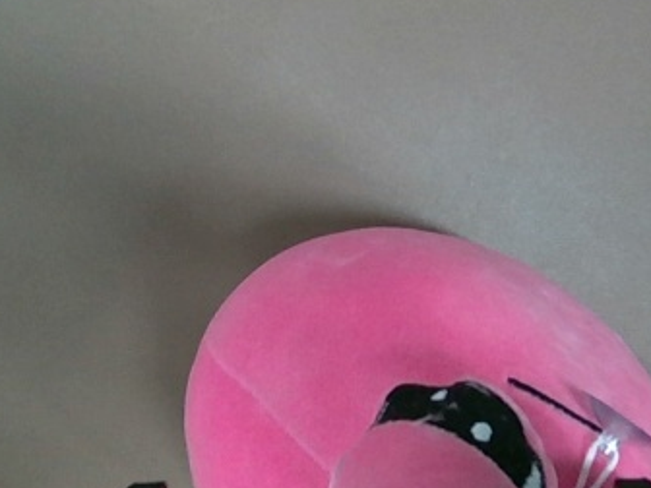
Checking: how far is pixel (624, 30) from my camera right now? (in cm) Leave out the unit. 30.3
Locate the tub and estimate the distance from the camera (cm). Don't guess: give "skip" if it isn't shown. skip
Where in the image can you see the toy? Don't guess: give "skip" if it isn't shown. (400, 337)
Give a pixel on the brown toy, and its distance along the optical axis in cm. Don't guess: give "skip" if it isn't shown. skip
